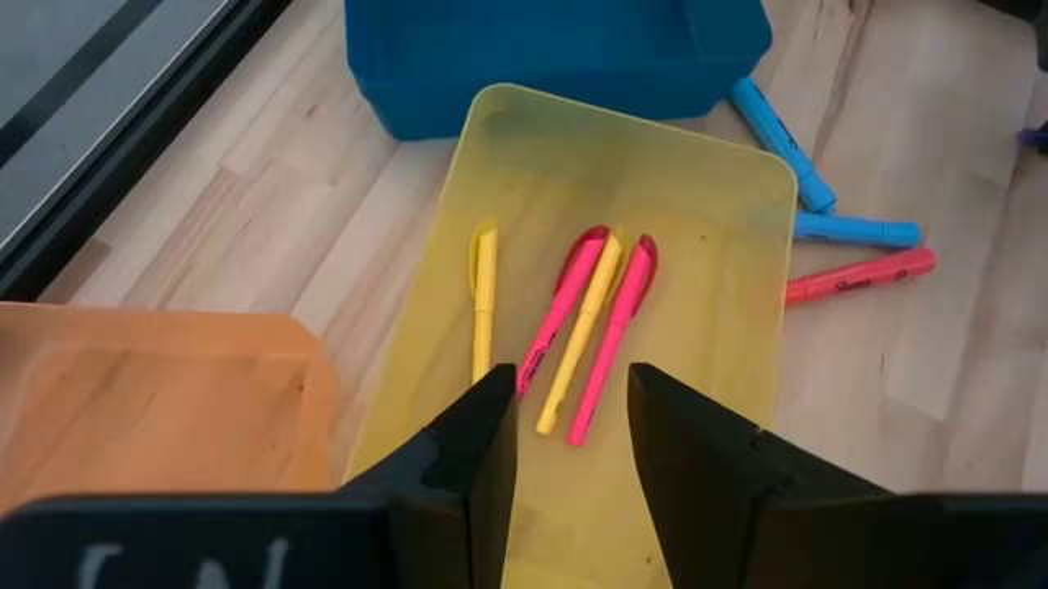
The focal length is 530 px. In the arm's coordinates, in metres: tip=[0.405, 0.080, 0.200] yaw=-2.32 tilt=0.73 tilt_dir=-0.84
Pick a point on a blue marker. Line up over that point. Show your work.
Blue marker: at (750, 103)
Spot straight below the gripper: (520, 466)
Gap right in the picture ~ 0.162 m
Gap up in the picture ~ 0.243 m
Picture right, in the arm's axes = (cos(yaw), sin(yaw)) = (cos(-2.32), sin(-2.32)) = (-0.681, -0.732)
Picture up, in the arm's axes = (-sin(yaw), cos(yaw)) = (0.732, -0.681)
Move = gap right * picture right + gap up * picture up = 0.162 * (-0.681, -0.732) + 0.243 * (0.732, -0.681) = (0.068, -0.284) m
Goal = tip + move = (0.405, 0.080) + (0.068, -0.284) = (0.473, -0.204) m
Length of the move = sqrt(0.068**2 + (-0.284)**2) = 0.292 m
Lined up before the move (within 0.02 m)? 0.292 >= 0.02, so no
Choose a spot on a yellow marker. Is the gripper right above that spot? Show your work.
Yellow marker: at (601, 280)
Spot straight below the gripper: (520, 466)
Gap right in the picture ~ 0.048 m
Gap up in the picture ~ 0.108 m
Picture right, in the arm's axes = (cos(yaw), sin(yaw)) = (cos(-2.32), sin(-2.32)) = (-0.681, -0.732)
Picture up, in the arm's axes = (-sin(yaw), cos(yaw)) = (0.732, -0.681)
Move = gap right * picture right + gap up * picture up = 0.048 * (-0.681, -0.732) + 0.108 * (0.732, -0.681) = (0.046, -0.109) m
Goal = tip + move = (0.405, 0.080) + (0.046, -0.109) = (0.451, -0.029) m
Length of the move = sqrt(0.046**2 + (-0.109)**2) = 0.118 m
Lined up (within 0.02 m)? 0.118 >= 0.02, so no
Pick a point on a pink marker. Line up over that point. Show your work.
Pink marker: at (642, 267)
Spot straight below the gripper: (520, 466)
Gap right in the picture ~ 0.074 m
Gap up in the picture ~ 0.117 m
Picture right, in the arm's axes = (cos(yaw), sin(yaw)) = (cos(-2.32), sin(-2.32)) = (-0.681, -0.732)
Picture up, in the arm's axes = (-sin(yaw), cos(yaw)) = (0.732, -0.681)
Move = gap right * picture right + gap up * picture up = 0.074 * (-0.681, -0.732) + 0.117 * (0.732, -0.681) = (0.035, -0.134) m
Goal = tip + move = (0.405, 0.080) + (0.035, -0.134) = (0.440, -0.054) m
Length of the move = sqrt(0.035**2 + (-0.134)**2) = 0.138 m
Lined up before the move (within 0.02 m)? 0.138 >= 0.02, so no
